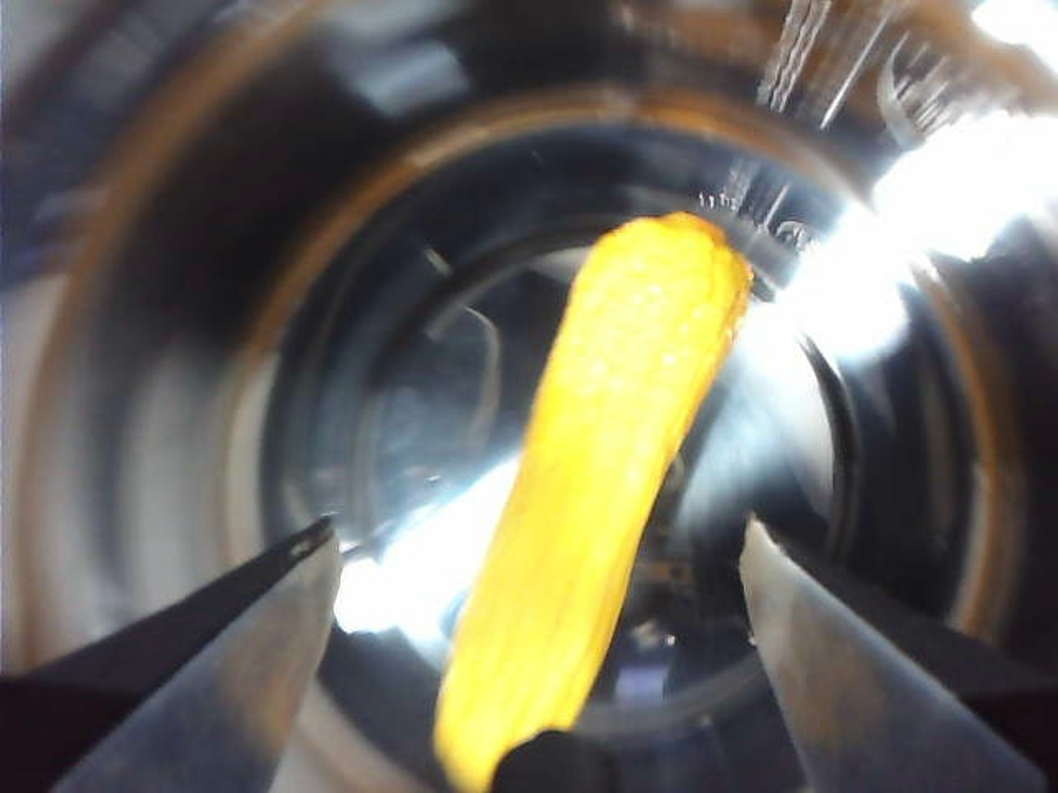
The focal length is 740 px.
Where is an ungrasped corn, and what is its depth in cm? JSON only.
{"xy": [602, 479], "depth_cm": 15.1}
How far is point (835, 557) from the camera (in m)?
0.203
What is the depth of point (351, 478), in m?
0.215
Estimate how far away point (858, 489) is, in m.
0.206
